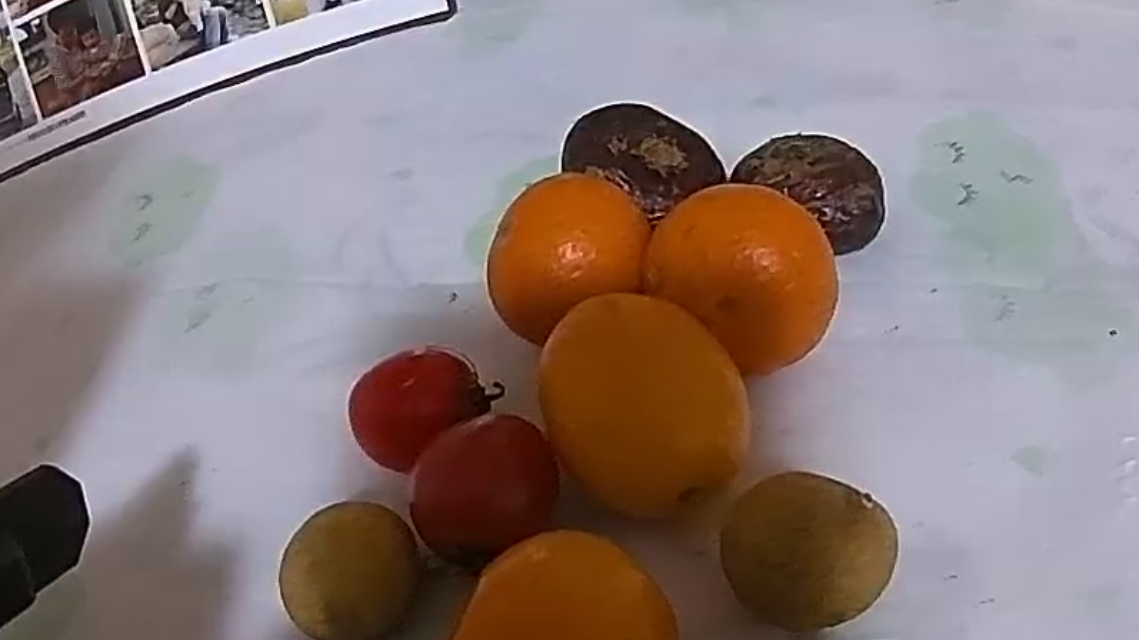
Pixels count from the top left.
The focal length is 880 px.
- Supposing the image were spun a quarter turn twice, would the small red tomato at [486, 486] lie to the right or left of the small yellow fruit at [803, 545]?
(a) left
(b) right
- (b) right
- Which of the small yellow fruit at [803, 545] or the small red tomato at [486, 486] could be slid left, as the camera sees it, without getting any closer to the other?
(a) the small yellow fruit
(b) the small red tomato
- (b) the small red tomato
